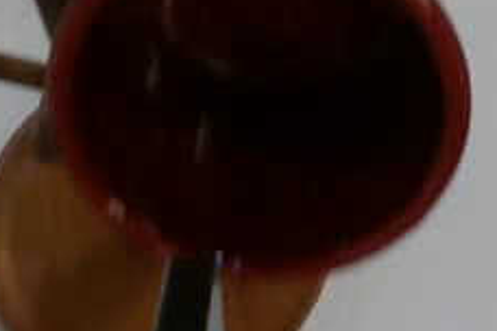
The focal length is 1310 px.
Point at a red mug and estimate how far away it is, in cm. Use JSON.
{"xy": [258, 75], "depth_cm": 39.2}
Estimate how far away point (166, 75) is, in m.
0.381
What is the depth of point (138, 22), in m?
0.364
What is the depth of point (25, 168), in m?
0.555
